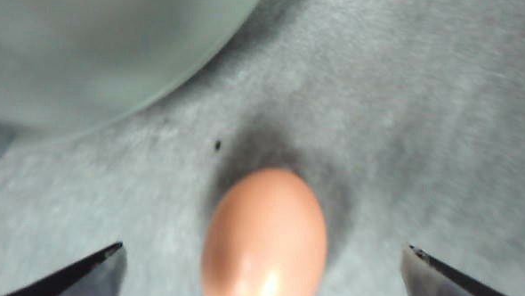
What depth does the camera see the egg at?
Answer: The camera is 128 millimeters from the egg.
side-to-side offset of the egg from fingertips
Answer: Estimate: 3 millimeters left.
